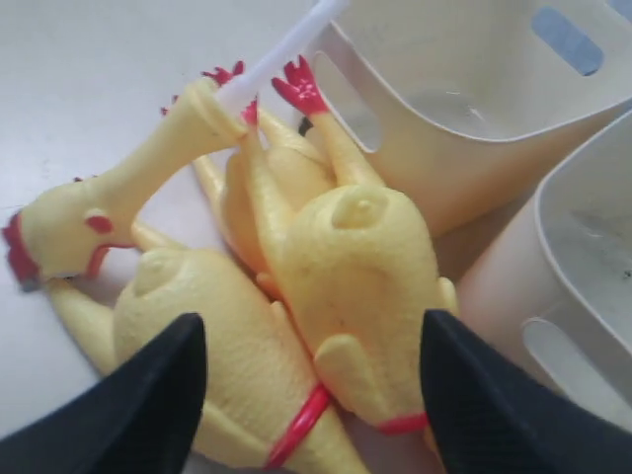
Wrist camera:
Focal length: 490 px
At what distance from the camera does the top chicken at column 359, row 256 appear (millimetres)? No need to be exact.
~224 mm
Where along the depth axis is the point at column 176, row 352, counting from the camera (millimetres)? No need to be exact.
~95 mm
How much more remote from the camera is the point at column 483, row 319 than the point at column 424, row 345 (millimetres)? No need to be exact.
~180 mm
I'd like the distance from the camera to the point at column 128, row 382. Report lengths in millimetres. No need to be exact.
~84 mm
